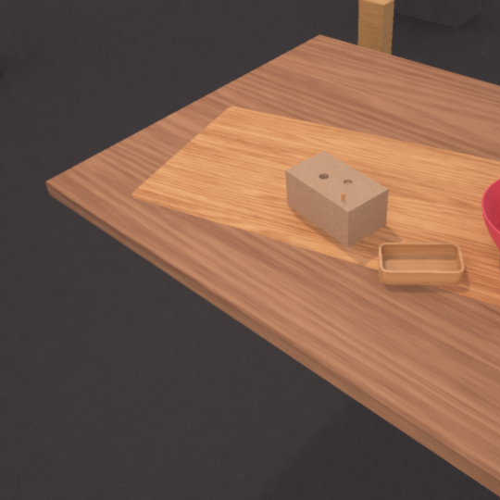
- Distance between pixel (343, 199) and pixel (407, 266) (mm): 122
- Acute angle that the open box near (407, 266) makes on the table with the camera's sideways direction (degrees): 7
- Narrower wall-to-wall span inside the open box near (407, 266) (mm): 50
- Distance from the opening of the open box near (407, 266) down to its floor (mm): 18
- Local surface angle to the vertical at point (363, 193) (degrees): 90
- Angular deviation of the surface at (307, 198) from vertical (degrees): 0
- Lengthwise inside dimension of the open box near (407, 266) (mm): 98
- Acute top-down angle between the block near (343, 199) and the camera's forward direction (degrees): 31
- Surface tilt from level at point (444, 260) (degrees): 0
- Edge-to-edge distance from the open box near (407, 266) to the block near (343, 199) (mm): 42
